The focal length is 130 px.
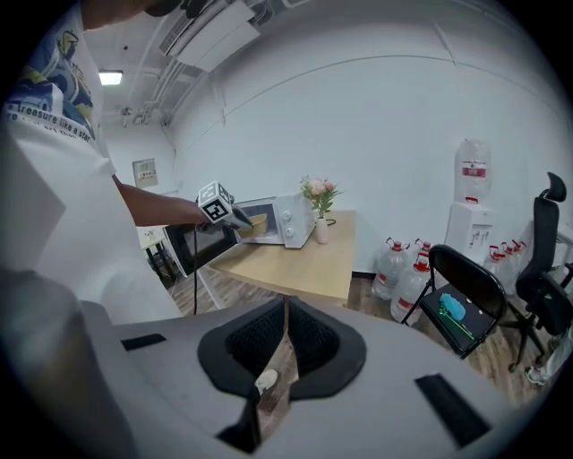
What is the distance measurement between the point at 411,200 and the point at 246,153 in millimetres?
1732

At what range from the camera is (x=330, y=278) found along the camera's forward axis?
40.0cm

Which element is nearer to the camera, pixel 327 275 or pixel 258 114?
pixel 327 275

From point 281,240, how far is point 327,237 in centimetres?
22.1

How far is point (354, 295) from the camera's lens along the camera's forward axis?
111.8 cm

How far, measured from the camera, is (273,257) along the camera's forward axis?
0.586 metres

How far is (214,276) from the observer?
181.0cm

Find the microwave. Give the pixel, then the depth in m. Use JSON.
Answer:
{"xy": [284, 220], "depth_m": 0.576}

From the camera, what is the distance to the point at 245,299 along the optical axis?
51.91 inches

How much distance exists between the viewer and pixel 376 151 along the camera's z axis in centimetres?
88.8

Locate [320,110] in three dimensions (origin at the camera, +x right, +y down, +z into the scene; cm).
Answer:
(29.8, -105.6, 95.8)

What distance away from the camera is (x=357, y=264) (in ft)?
4.171

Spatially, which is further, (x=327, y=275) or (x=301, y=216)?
(x=301, y=216)

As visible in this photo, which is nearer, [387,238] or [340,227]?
[340,227]

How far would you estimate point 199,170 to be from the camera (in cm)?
195.2

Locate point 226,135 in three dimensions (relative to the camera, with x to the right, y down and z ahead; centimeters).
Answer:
(-81.6, -124.1, 149.6)

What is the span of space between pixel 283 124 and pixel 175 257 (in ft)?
4.647

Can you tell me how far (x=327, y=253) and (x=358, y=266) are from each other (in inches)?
38.03
